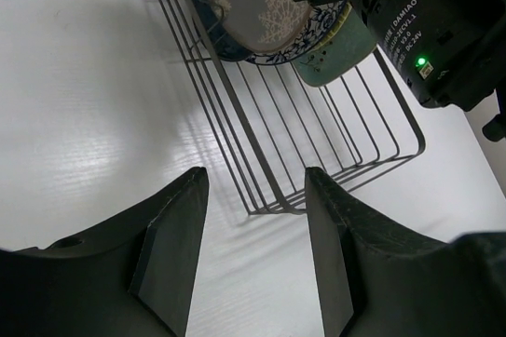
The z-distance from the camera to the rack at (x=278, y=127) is 19.1 inches.
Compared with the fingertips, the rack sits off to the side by 0.7 inches to the right.
